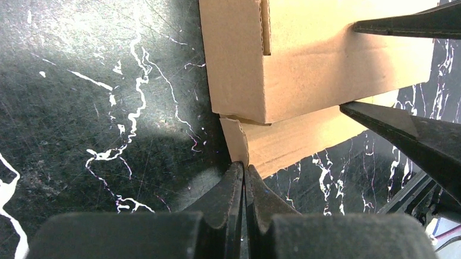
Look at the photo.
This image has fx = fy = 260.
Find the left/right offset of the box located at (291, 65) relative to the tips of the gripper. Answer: Estimate: 0.9 in right.
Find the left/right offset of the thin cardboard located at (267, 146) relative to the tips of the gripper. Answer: Estimate: 0.6 in right.
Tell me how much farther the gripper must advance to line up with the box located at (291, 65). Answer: Approx. 0.8 in.
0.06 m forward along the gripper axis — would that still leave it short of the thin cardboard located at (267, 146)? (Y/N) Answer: N
